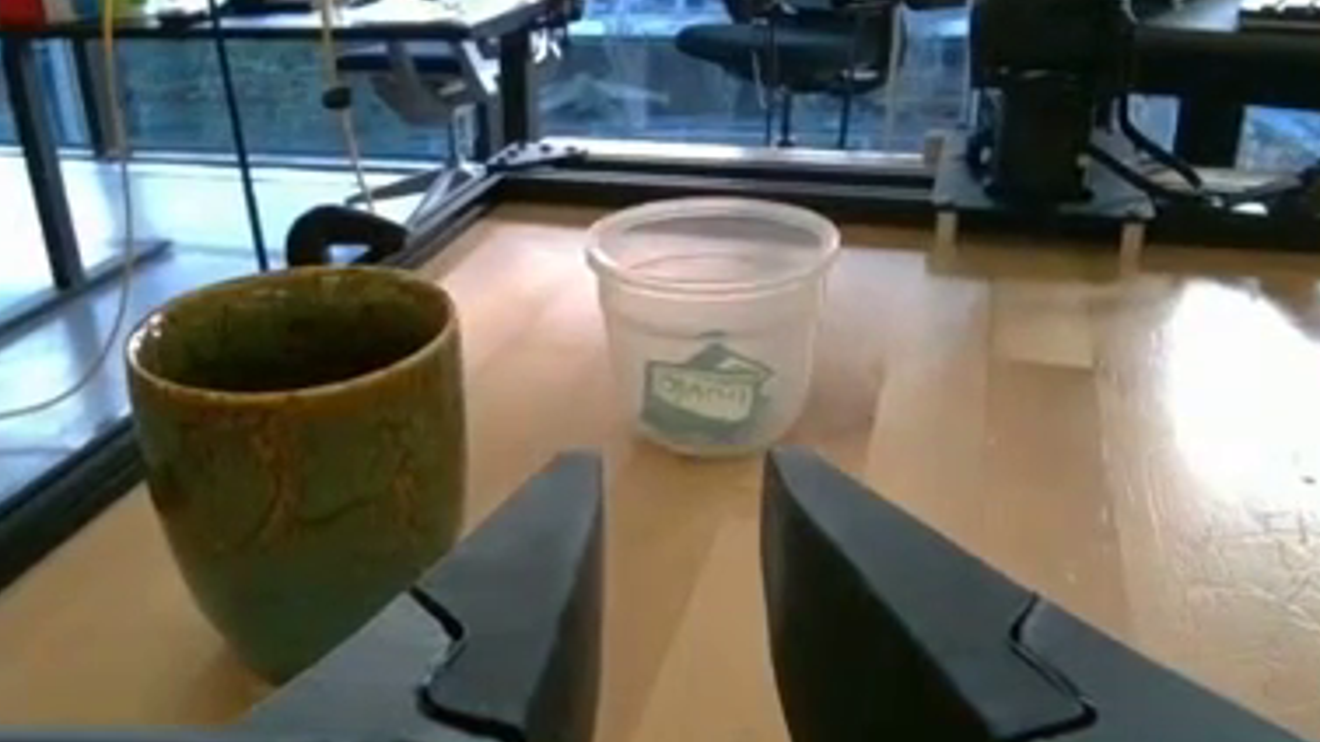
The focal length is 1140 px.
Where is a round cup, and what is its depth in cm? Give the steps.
Location: (698, 313)
Edges: (607, 327), (814, 327)
Span in the image = 814 - 607 = 207 px
Real span ~ 8.3 cm
Distance = focal length * real span / span in the image = 1140 * 8.3 / 207 = 45.7 cm
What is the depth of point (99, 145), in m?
3.82
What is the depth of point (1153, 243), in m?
0.67
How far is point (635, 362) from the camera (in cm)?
46.8
